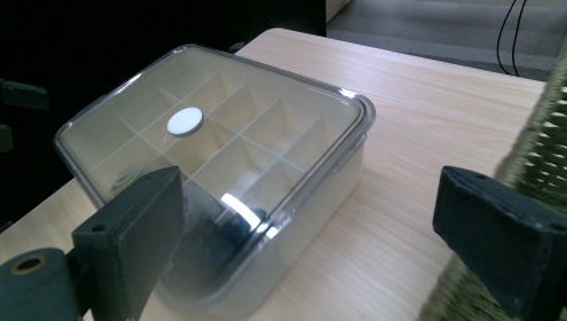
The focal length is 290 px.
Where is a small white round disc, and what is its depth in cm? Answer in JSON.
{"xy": [186, 121], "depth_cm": 26.9}
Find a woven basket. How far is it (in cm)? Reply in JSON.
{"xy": [532, 169], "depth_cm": 22.6}
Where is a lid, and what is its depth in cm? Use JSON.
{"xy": [217, 115], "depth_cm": 33.2}
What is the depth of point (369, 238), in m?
0.24
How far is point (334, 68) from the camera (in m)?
0.41
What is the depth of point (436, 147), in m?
0.29
